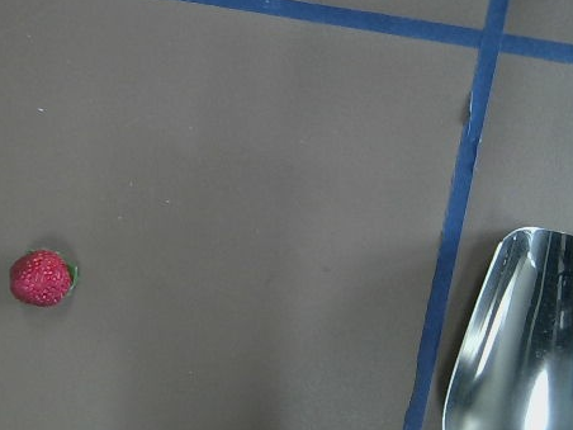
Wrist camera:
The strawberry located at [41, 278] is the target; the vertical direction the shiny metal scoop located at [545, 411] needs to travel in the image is up.
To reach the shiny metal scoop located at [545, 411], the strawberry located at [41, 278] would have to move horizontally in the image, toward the right.
